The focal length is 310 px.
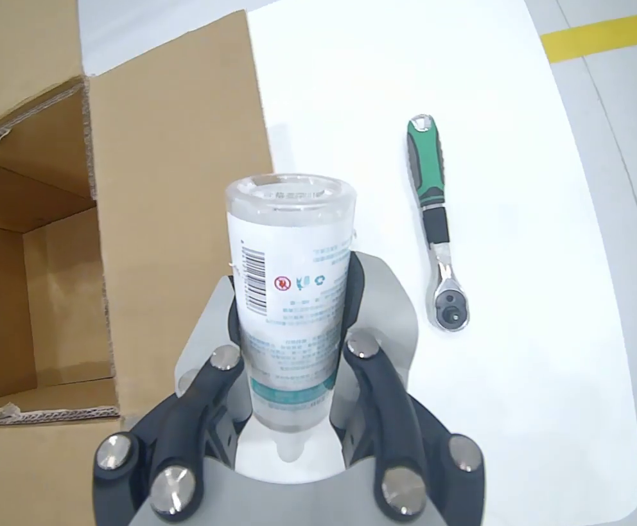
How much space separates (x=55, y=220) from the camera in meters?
0.377

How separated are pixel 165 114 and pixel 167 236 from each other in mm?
81

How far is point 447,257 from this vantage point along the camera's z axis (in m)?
0.287

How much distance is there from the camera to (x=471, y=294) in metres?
0.292

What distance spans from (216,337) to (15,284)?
45.9 cm

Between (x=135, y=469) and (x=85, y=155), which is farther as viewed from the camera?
(x=85, y=155)

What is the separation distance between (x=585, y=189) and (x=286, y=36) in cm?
34.9

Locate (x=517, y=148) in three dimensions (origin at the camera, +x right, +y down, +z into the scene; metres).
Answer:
(0.190, -0.108, 0.293)

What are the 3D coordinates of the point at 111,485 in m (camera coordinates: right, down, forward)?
(-0.043, 0.046, 0.060)

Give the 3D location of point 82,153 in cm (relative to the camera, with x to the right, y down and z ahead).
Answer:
(-22.3, -10.2, 27.5)

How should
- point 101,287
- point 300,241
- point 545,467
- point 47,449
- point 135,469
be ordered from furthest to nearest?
1. point 101,287
2. point 545,467
3. point 47,449
4. point 300,241
5. point 135,469

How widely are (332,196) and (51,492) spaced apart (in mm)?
234

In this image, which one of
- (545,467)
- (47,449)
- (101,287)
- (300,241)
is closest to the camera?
(300,241)

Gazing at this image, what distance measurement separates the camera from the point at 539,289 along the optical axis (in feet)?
0.923

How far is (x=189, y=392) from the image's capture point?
7.6cm

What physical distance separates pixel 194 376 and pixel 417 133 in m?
0.281

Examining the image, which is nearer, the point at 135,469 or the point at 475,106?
the point at 135,469

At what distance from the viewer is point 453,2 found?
1.026 feet

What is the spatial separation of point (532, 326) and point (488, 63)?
0.259m

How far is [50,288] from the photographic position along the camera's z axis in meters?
0.378

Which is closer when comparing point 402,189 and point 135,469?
point 135,469

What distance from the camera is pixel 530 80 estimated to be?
295 millimetres

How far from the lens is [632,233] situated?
2.583 ft
